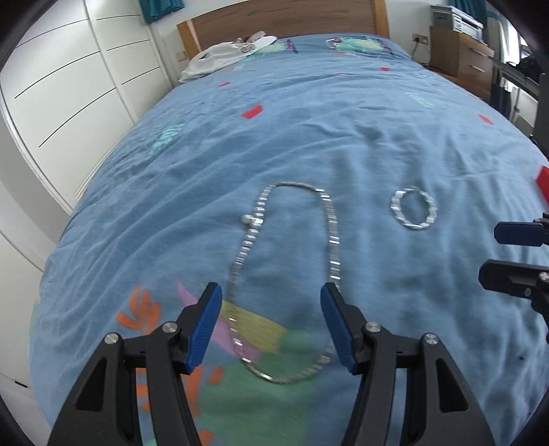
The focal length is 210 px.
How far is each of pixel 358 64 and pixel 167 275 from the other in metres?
0.810

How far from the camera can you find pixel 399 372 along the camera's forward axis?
0.094 m

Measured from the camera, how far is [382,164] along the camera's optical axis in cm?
18.3

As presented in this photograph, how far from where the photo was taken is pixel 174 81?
1337 millimetres

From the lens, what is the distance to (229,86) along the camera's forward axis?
1.654 ft

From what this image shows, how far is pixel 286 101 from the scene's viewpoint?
31.5 cm

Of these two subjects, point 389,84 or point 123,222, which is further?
point 389,84

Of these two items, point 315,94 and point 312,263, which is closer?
point 312,263

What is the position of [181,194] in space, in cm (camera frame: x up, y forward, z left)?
(3.9, 20.9, 9.7)

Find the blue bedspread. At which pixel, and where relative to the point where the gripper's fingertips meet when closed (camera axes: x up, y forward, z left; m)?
(377,137), offset (0.147, 0.080, -0.127)

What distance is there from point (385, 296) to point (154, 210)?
0.232 metres

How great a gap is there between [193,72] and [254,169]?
114.8 centimetres

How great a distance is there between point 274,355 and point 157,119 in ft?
2.121

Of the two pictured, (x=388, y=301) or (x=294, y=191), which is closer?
(x=388, y=301)

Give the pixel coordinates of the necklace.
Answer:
(284, 274)

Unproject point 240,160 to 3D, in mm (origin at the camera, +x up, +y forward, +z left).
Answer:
(78, 223, 35)

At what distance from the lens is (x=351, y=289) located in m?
0.130

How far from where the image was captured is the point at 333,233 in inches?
6.05

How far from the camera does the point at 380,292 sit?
0.408ft
